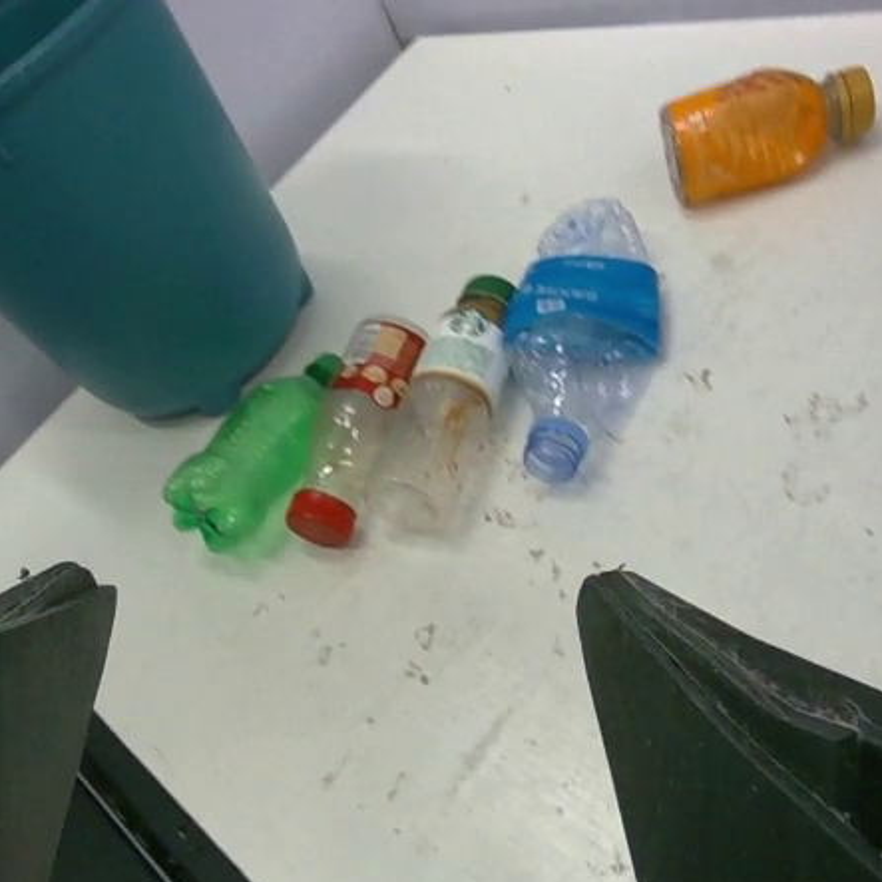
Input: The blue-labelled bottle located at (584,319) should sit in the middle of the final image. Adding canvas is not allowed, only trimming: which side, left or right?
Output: left
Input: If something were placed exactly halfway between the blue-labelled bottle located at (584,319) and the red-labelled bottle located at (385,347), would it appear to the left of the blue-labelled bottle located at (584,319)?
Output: yes
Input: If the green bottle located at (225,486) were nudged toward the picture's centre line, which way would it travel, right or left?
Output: right
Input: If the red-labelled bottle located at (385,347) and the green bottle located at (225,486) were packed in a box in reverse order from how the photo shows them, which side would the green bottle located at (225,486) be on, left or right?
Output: right
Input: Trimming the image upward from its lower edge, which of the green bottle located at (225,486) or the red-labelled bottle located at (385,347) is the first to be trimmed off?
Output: the green bottle
